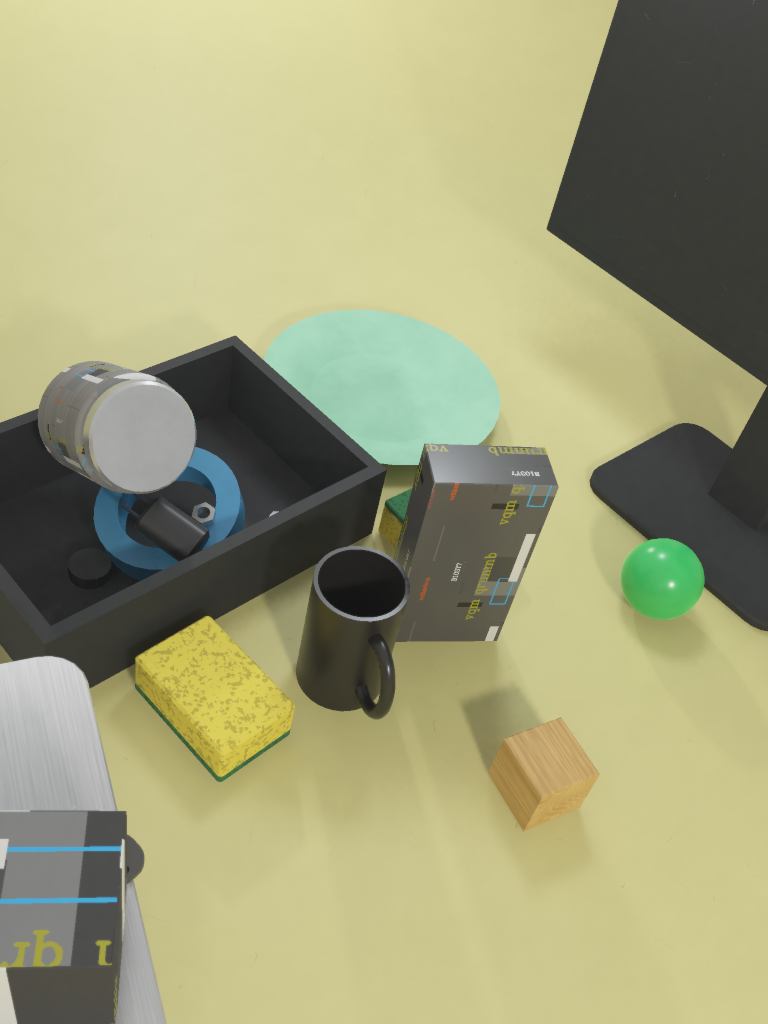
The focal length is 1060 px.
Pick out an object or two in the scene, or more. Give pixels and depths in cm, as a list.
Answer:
- ball (662, 579): 83.8 cm
- block (542, 773): 70.4 cm

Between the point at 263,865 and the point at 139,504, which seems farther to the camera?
the point at 139,504

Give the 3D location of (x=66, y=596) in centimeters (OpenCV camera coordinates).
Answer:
(-23.7, 6.3, 79.4)

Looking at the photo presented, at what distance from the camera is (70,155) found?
4.057 ft

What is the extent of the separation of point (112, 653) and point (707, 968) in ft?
1.458

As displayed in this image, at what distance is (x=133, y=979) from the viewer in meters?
0.478

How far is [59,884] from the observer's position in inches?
16.75

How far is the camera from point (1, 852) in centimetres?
43.0

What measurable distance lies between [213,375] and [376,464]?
0.603 feet

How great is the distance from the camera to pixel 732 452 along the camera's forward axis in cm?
95.3

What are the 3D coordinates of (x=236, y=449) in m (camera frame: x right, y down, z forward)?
(-0.130, -0.055, 0.936)

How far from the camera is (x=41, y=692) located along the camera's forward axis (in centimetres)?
57.2

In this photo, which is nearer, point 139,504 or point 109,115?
point 139,504

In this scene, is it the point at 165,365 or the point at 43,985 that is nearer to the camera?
the point at 43,985

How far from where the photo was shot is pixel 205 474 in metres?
0.829

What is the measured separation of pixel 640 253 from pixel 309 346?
324mm

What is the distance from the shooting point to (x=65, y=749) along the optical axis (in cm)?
55.1

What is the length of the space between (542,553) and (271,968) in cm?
42.0
